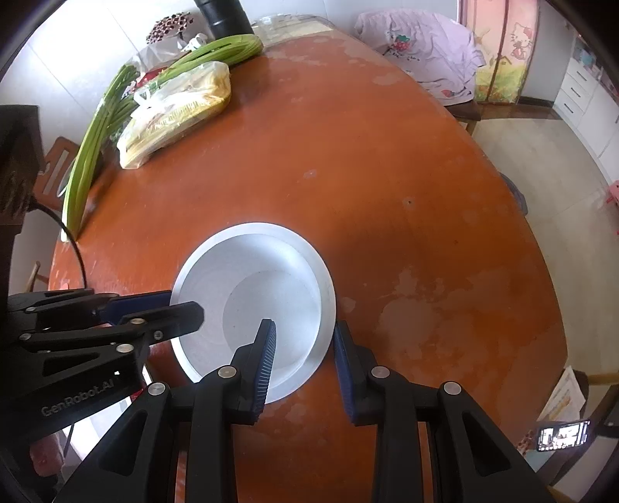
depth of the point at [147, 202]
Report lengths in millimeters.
The camera is 267 mm from the point at [147, 202].
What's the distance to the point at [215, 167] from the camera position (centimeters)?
Looks like 25.3 cm.
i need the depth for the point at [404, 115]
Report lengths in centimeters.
The depth is 22.2 cm.
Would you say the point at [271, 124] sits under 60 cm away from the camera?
yep
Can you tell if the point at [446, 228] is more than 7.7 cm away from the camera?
yep
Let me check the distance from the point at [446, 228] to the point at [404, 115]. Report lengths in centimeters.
Looks like 15.3 cm.
